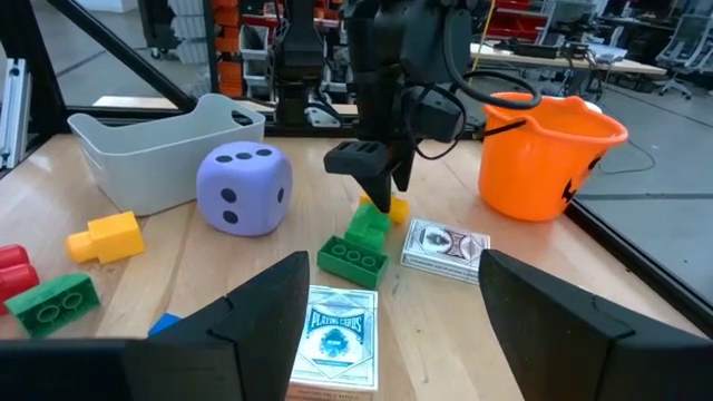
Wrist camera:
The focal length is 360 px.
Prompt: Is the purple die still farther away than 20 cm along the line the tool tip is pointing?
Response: Yes

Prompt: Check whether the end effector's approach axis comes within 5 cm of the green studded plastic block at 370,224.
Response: No

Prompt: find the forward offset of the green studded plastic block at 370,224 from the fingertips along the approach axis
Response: 26 cm

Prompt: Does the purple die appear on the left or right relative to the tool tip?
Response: Left

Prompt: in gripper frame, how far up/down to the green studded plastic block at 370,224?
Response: Down by 10 cm

